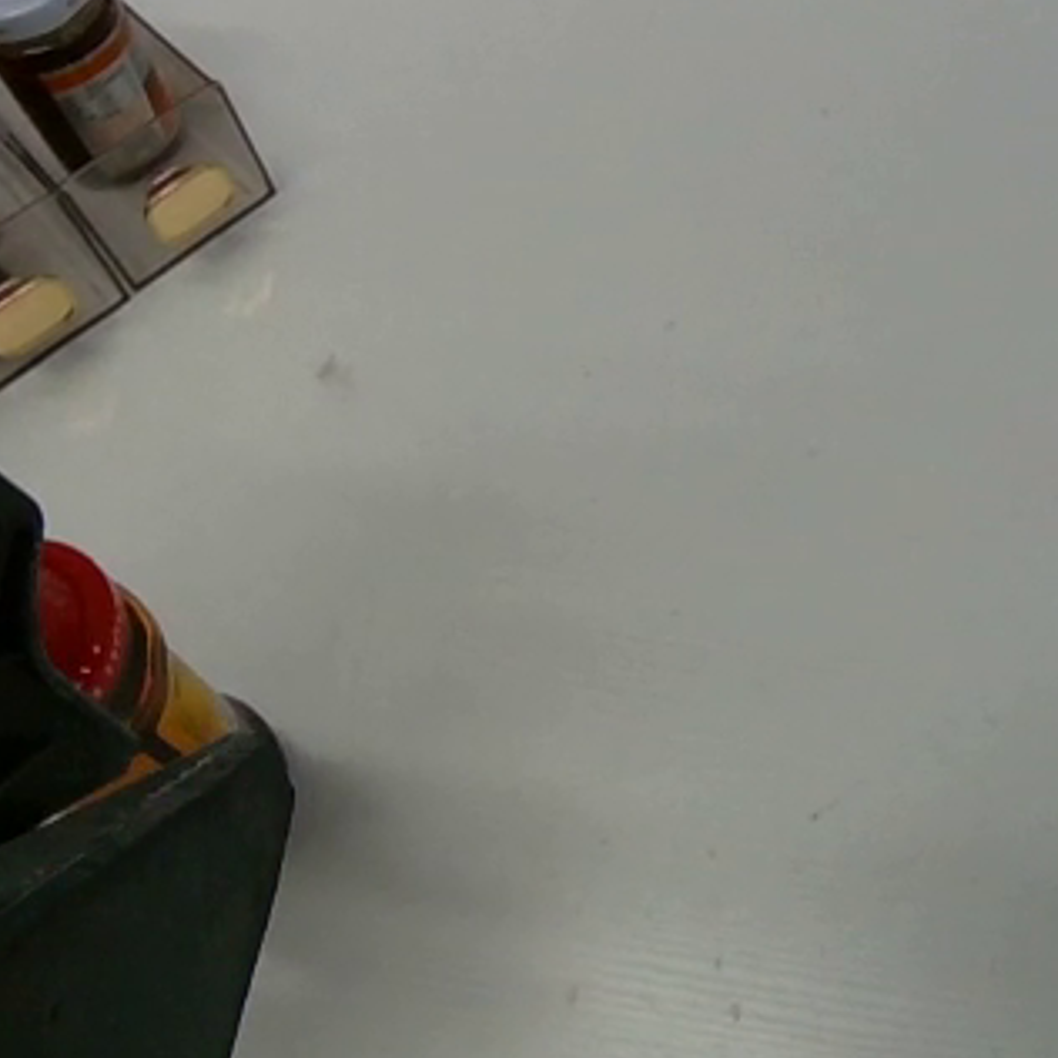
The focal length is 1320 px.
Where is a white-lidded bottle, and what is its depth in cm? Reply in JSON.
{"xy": [48, 31], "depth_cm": 53.6}
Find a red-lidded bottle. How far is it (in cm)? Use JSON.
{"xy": [115, 657], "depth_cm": 34.7}
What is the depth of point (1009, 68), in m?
0.580
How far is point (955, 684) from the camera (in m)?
0.451
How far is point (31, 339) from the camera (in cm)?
54.5
